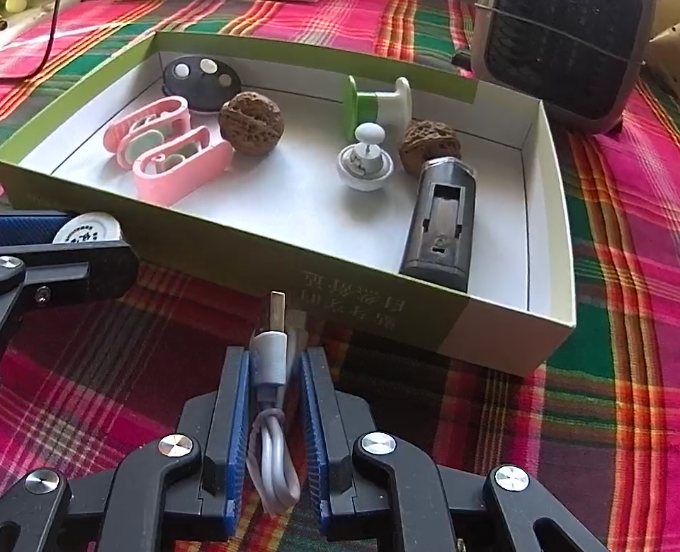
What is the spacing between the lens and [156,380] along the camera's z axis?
134 mm

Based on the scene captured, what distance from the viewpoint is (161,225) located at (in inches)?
5.43

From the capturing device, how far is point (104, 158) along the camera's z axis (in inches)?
7.72

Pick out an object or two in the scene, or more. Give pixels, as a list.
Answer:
- white USB cable (270, 363)

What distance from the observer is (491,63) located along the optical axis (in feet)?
0.823

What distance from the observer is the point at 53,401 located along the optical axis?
0.123m

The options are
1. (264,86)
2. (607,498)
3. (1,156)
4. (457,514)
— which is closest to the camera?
(457,514)

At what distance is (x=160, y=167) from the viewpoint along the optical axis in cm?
17.7

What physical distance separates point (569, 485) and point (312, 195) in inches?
6.26

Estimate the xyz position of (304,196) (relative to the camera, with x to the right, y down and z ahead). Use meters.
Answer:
(-0.015, -0.036, 0.193)

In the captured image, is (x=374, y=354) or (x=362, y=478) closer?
(x=362, y=478)

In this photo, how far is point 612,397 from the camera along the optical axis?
14.5 cm

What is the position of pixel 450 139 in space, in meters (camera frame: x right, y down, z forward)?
(0.053, -0.062, 0.192)

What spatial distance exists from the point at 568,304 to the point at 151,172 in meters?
0.175

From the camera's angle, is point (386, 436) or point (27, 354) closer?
point (386, 436)

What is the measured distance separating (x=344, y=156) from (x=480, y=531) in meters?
0.161

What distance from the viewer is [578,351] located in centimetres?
15.7

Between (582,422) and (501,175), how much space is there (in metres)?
0.130
